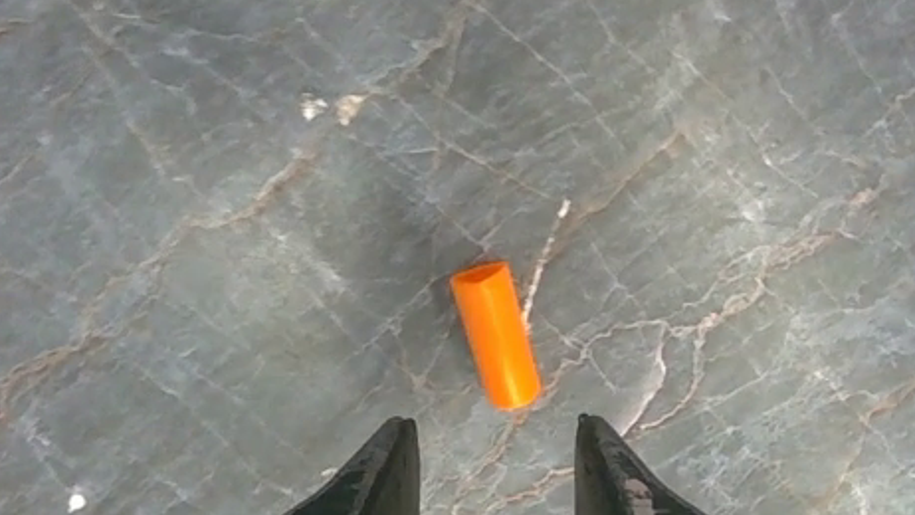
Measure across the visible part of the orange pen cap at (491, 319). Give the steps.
Actual size ≈ 3.2 cm
Endpoints: (477, 267), (516, 406)
Size in the image = √((516 − 477)² + (406 − 267)²) = 144 px
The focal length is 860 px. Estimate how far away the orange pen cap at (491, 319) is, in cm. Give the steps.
Distance = focal length × actual size ÷ size in the image = 860 × 3.2 ÷ 144 = 19.1 cm
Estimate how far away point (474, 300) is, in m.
0.18
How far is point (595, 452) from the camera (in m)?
0.12
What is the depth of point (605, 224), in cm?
18.5
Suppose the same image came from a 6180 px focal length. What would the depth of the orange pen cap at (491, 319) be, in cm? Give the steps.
Distance = focal length × actual size ÷ size in the image = 6180 × 3.2 ÷ 144 = 137.3 cm
